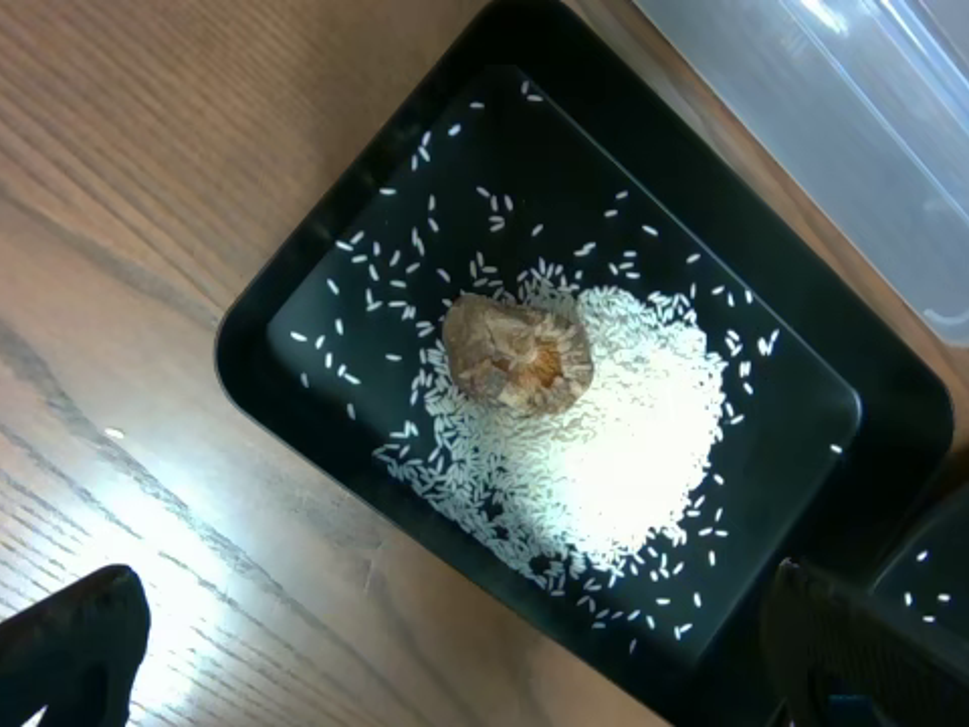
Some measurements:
1. To center the gripper on the black tray at pixel (562, 148), go left or right? Tell me briefly.
Right!
2. How far above or below the gripper's pointing line does the black tray at pixel (562, 148) sit in the in-hand camera? Tell me briefly.
Estimate: 1.2in up.
3. How far ahead of your fingertips is the black tray at pixel (562, 148), counting only the way the gripper faces? Tell me briefly.
8.8in forward.
